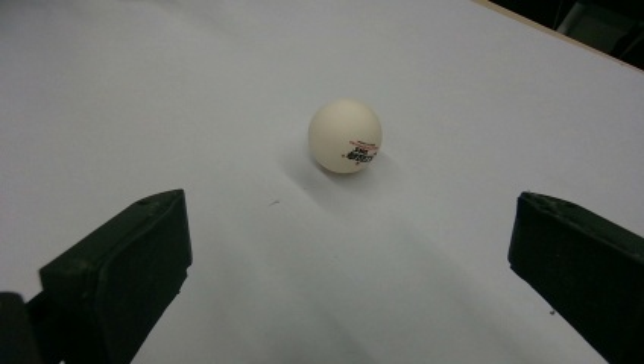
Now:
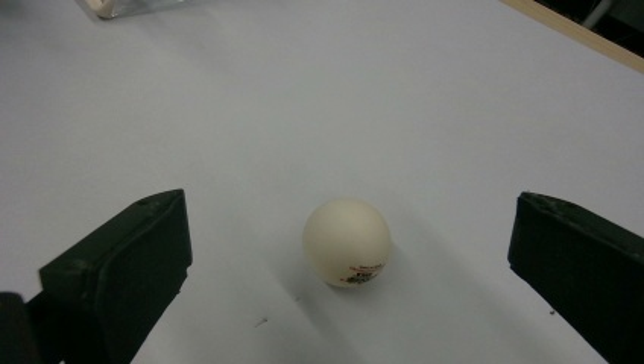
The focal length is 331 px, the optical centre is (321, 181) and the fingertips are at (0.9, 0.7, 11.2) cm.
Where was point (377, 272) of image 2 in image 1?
[372, 152]
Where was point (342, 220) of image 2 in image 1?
[340, 112]
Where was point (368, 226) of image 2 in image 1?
[363, 115]
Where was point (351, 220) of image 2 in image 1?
[349, 112]
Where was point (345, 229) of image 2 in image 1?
[344, 116]
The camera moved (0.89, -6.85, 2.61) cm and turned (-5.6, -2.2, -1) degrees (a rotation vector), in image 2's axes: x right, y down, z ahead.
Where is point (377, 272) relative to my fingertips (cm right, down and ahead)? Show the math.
Same point in image 1: (372, 152)
Lens distortion: small
Corrected for the turn = (372, 152) rotated by (5.6, 2.2, 1) degrees = (387, 120)
Parallax in y = 120 - 272 = -152 px
Pixels from centre = 120 - 181 = -61 px
Depth = (focal length * move down - pixels from centre * move ahead) / parallax = (331 * (-6.85) - (-61) * 2.61) / (-152) = (-2267.35 - (-159.21)) / (-152) = -2108.14 / (-152) = 13.9 cm
Right of the camera = (x - centre x) * depth / focal length = (377 - 321) * 13.9 / 331 = 2.4 cm
Down from the camera = (y - centre y) * depth / focal length = (272 - 181) * 13.9 / 331 = 3.8 cm
From the fingertips = (right, down, depth) - fingertips = (2.4, 3.8, 13.9) - (0.9, 0.7, 11.2) = (1.5, 3.1, 2.7) cm
Is that point where the fingertips would close? no
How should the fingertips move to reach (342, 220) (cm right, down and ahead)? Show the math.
Same point in image 1: (340, 112)
Lens distortion: small
Corrected for the turn = (340, 112) rotated by (5.6, 2.2, 1) degrees = (355, 78)
Parallax in y = 78 - 220 = -142 px
Pixels from centre = 78 - 181 = -103 px
Depth = (focal length * move down - pixels from centre * move ahead) / parallax = (331 * (-6.85) - (-103) * 2.61) / (-142) = (-2267.35 - (-268.83)) / (-142) = -1998.52 / (-142) = 14.1 cm
Right of the camera = (x - centre x) * depth / focal length = (342 - 321) * 14.1 / 331 = 0.9 cm
Down from the camera = (y - centre y) * depth / focal length = (220 - 181) * 14.1 / 331 = 1.7 cm
From the fingertips = (right, down, depth) - fingertips = (0.9, 1.7, 14.1) - (0.9, 0.7, 11.2) = (0.0, 1.0, 2.9) cm
Is that point where the fingertips would close? no
